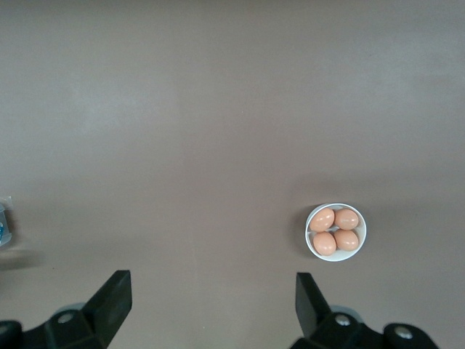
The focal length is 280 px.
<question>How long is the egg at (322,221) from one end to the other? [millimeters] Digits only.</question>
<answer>53</answer>
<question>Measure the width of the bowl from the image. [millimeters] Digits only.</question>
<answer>115</answer>
